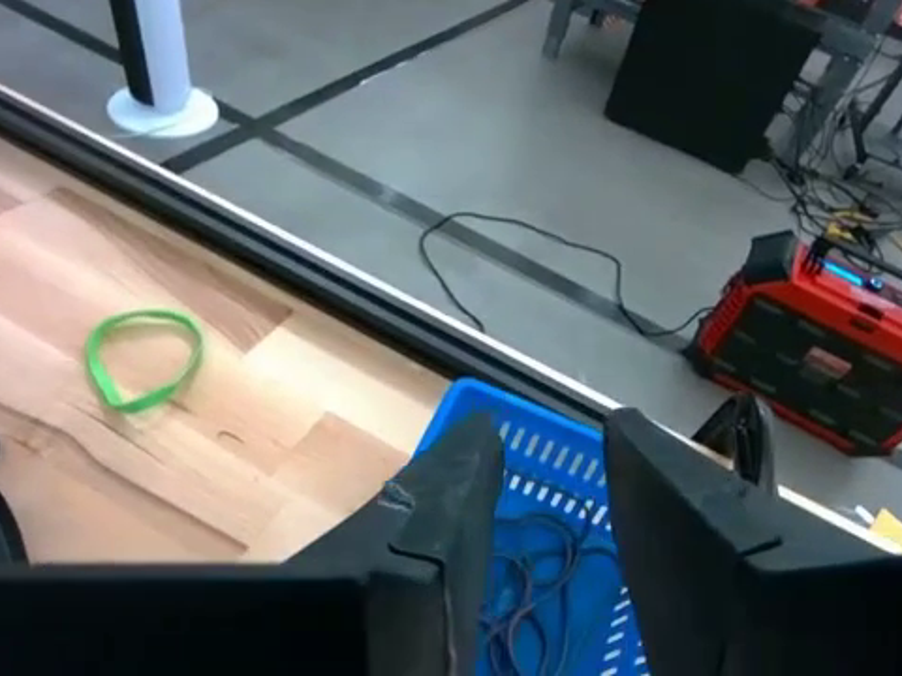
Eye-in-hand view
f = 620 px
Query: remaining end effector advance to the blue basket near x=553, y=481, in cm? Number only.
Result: 14.5
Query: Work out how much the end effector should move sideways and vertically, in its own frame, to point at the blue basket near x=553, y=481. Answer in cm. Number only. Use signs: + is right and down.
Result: 1.3, 10.9
